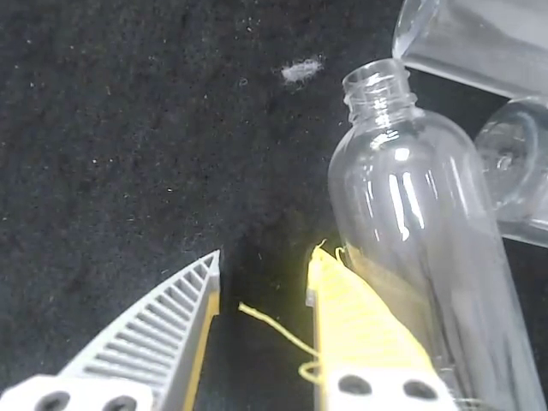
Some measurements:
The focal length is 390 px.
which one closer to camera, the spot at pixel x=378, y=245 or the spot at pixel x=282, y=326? spot at pixel x=378, y=245
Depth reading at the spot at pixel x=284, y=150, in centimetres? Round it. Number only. 15
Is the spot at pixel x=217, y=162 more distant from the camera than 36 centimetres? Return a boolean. False
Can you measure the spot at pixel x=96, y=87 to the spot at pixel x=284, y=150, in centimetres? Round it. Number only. 8
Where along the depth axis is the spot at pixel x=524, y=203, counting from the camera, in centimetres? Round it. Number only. 14
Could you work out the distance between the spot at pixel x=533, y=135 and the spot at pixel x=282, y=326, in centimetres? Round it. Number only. 11
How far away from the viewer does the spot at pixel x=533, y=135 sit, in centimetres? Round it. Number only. 14
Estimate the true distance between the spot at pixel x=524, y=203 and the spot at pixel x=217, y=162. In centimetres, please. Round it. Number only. 11
